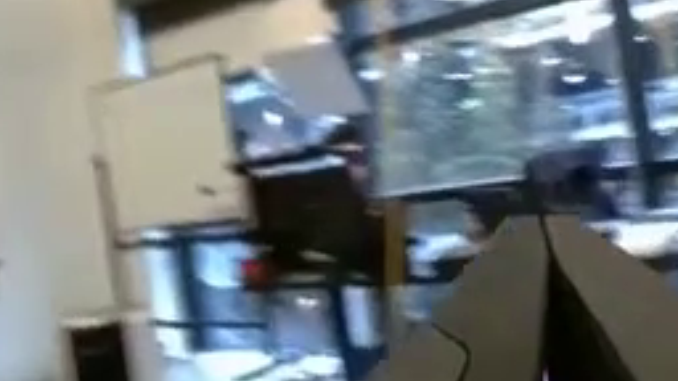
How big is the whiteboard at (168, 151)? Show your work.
Physical span: about 78.8 cm
Endpoints: (154, 75), (183, 226)
Apparent span = sqrt((183 - 154)^2 + (226 - 75)^2) = 154 px
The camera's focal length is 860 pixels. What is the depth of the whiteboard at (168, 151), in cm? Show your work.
Distance from the camera = focal length * physical span / apparent span = 860 * 78.8 / 154 = 440.1 cm
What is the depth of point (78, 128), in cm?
460.1
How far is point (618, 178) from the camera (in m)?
3.622
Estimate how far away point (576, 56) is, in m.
3.647
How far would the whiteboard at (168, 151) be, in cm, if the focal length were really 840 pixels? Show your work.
Distance from the camera = focal length * physical span / apparent span = 840 * 78.8 / 154 = 429.8 cm
